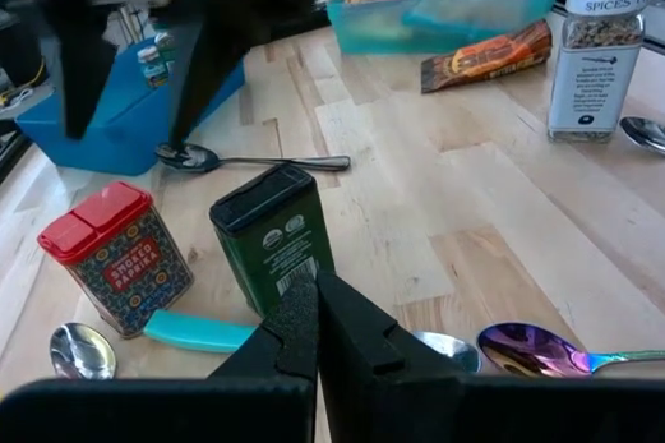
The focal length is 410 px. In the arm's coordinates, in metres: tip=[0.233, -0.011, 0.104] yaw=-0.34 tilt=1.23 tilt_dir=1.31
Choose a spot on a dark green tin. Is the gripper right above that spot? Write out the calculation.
Dark green tin: pixel (277, 236)
Spot straight below the gripper: below the image
Error right in the image: about -0.024 m
Error up in the image: about 0.093 m
Image right, in the arm's axes = (cos(yaw), sin(yaw)) = (cos(-0.34), sin(-0.34)) = (0.943, -0.333)
Image up, in the arm's axes = (-sin(yaw), cos(yaw)) = (0.333, 0.943)
Move = error right * image right + error up * image up = -0.024 * (0.943, -0.333) + 0.093 * (0.333, 0.943) = (0.008, 0.096) m
Target = tip + move = (0.233, -0.011) + (0.008, 0.096) = (0.241, 0.085) m
Distance to move = sqrt(0.008^2 + 0.096^2) = 0.096 m
Lined up (within 0.02 m)? 0.096 >= 0.02, so no
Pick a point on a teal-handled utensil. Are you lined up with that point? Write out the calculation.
Teal-handled utensil: pixel (202, 331)
Spot straight below the gripper: below the image
Error right in the image: about -0.085 m
Error up in the image: about 0.077 m
Image right, in the arm's axes = (cos(yaw), sin(yaw)) = (cos(-0.34), sin(-0.34)) = (0.943, -0.333)
Image up, in the arm's axes = (-sin(yaw), cos(yaw)) = (0.333, 0.943)
Move = error right * image right + error up * image up = -0.085 * (0.943, -0.333) + 0.077 * (0.333, 0.943) = (-0.055, 0.101) m
Target = tip + move = (0.233, -0.011) + (-0.055, 0.101) = (0.178, 0.090) m
Distance to move = sqrt((-0.055)^2 + 0.101^2) = 0.115 m
Lined up (within 0.02 m)? 0.115 >= 0.02, so no
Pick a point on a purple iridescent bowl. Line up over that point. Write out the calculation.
Purple iridescent bowl: pixel (527, 349)
Spot straight below the gripper: below the image
Error right in the image: about 0.086 m
Error up in the image: about 0.037 m
Image right, in the arm's axes = (cos(yaw), sin(yaw)) = (cos(-0.34), sin(-0.34)) = (0.943, -0.333)
Image up, in the arm's axes = (-sin(yaw), cos(yaw)) = (0.333, 0.943)
Move = error right * image right + error up * image up = 0.086 * (0.943, -0.333) + 0.037 * (0.333, 0.943) = (0.093, 0.006) m
Target = tip + move = (0.233, -0.011) + (0.093, 0.006) = (0.326, -0.005) m
Distance to move = sqrt(0.093^2 + 0.006^2) = 0.093 m
Lined up to begin with (within 0.02 m)? 0.093 >= 0.02, so no
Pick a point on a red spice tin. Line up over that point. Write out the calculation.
Red spice tin: pixel (118, 257)
Spot straight below the gripper: below the image
Error right in the image: about -0.125 m
Error up in the image: about 0.104 m
Image right, in the arm's axes = (cos(yaw), sin(yaw)) = (cos(-0.34), sin(-0.34)) = (0.943, -0.333)
Image up, in the arm's axes = (-sin(yaw), cos(yaw)) = (0.333, 0.943)
Move = error right * image right + error up * image up = -0.125 * (0.943, -0.333) + 0.104 * (0.333, 0.943) = (-0.083, 0.140) m
Target = tip + move = (0.233, -0.011) + (-0.083, 0.140) = (0.150, 0.129) m
Distance to move = sqrt((-0.083)^2 + 0.140^2) = 0.163 m
Lined up to begin with (within 0.02 m)? 0.163 >= 0.02, so no
